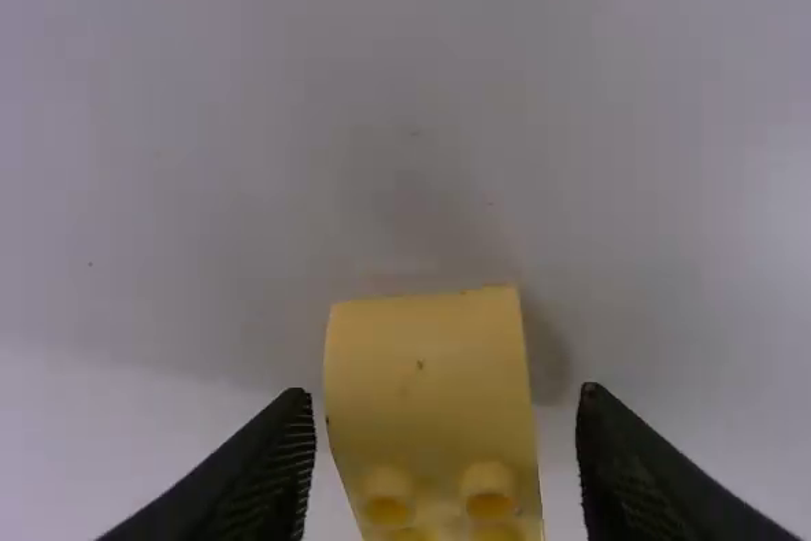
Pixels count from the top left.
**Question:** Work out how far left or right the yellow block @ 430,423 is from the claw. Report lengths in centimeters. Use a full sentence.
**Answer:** To be in line with the yellow block @ 430,423, the fingertips should slide 0.2 centimetres to the left.

